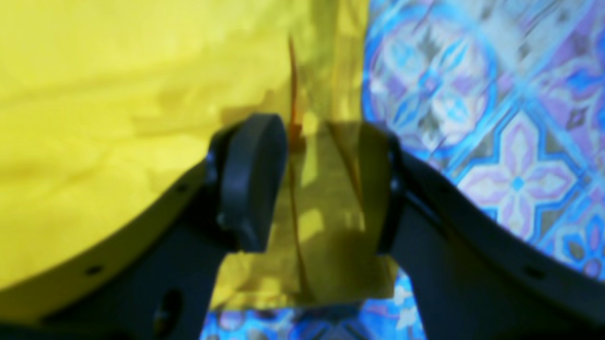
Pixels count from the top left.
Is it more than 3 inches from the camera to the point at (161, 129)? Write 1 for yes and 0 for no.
1

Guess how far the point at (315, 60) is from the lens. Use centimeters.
17.6 centimeters

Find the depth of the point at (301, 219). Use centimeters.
18.6 centimeters

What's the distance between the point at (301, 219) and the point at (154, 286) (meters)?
0.123 meters

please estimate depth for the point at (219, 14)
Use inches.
6.6 inches

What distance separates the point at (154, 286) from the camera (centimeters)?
6.7 centimeters

